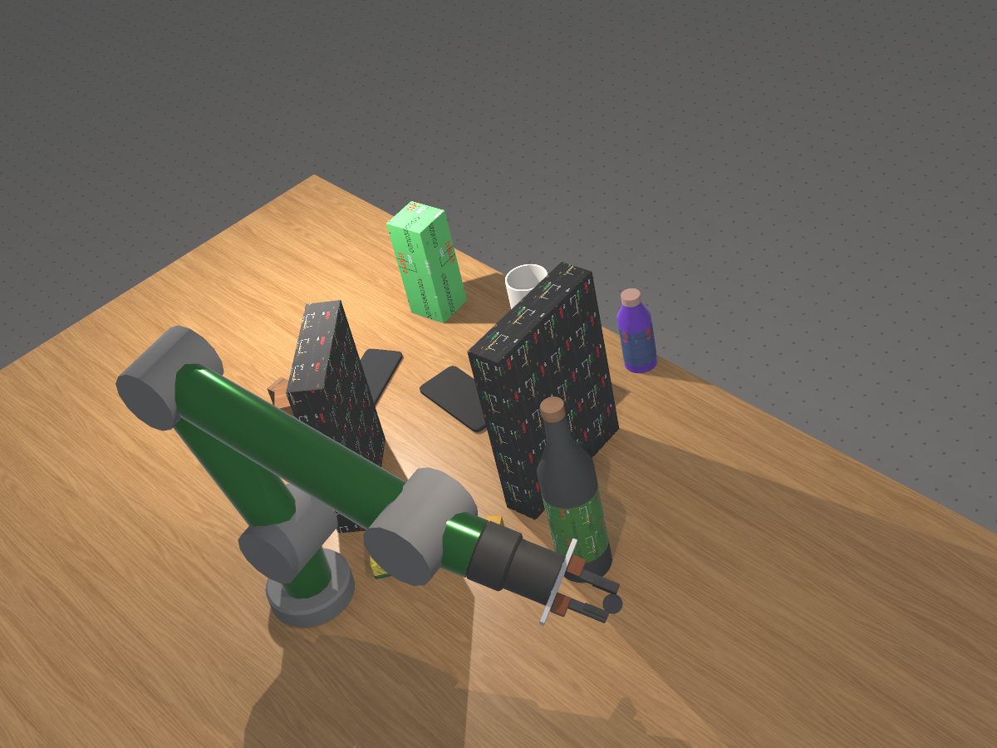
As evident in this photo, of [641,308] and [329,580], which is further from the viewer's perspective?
[641,308]

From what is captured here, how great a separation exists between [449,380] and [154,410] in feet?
2.047

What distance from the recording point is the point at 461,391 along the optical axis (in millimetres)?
2334

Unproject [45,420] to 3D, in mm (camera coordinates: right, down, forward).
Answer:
(-773, 80, 2484)

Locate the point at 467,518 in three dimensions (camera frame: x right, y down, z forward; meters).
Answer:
(-0.036, 0.165, 1.669)

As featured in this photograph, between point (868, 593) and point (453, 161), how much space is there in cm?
236.5

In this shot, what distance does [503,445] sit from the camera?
2.029m

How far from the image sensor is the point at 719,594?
6.383ft

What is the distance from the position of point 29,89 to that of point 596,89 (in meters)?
1.944

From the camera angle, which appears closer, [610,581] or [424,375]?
[610,581]

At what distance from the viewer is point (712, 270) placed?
3.453m

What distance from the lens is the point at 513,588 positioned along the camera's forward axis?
1.658 metres

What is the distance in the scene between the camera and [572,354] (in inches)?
80.57

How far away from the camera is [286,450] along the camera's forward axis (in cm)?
174.6

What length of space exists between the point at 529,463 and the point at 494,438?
62 millimetres

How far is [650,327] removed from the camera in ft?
7.413

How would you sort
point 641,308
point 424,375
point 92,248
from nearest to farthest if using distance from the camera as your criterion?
point 641,308
point 424,375
point 92,248
